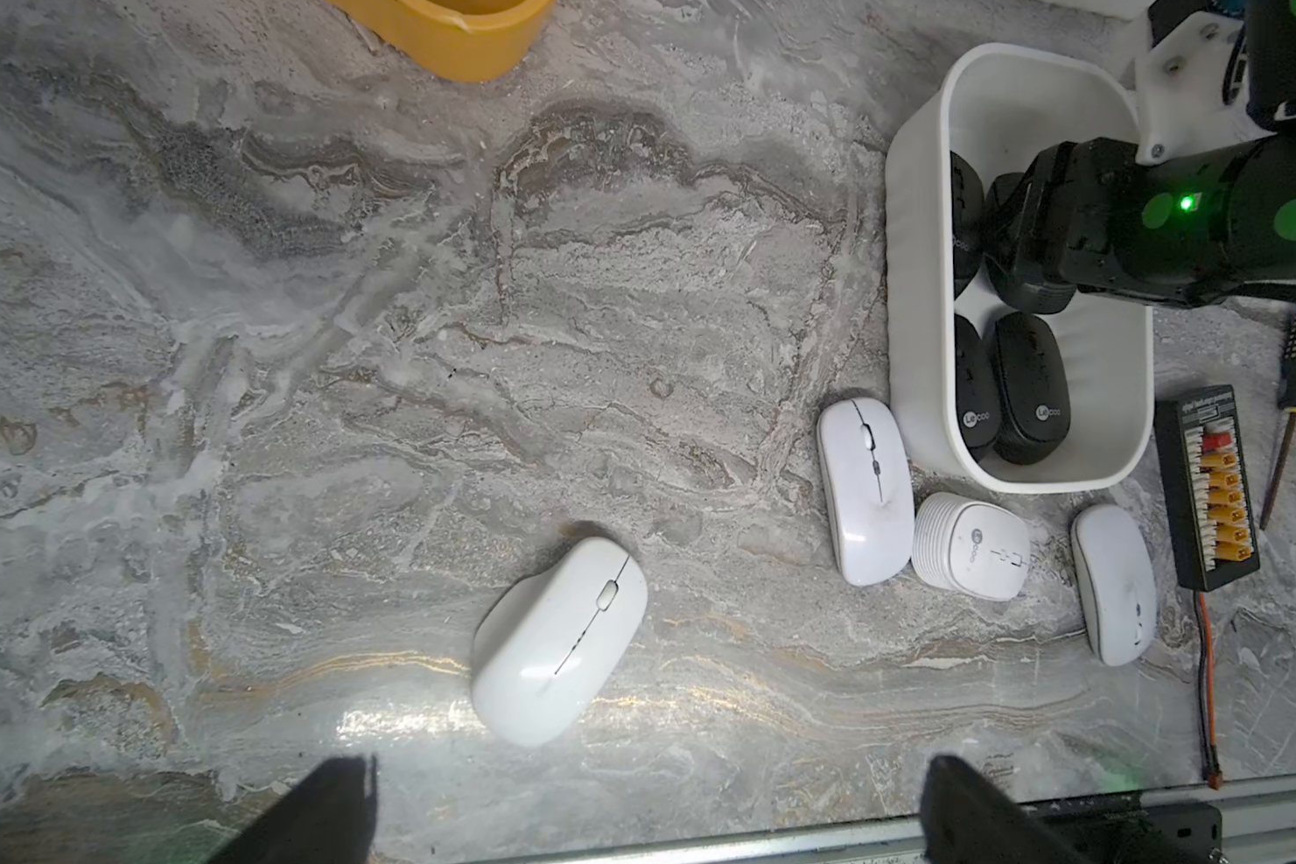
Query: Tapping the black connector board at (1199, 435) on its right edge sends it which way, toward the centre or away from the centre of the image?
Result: Toward the centre.
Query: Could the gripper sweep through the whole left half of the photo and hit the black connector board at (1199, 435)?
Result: No.
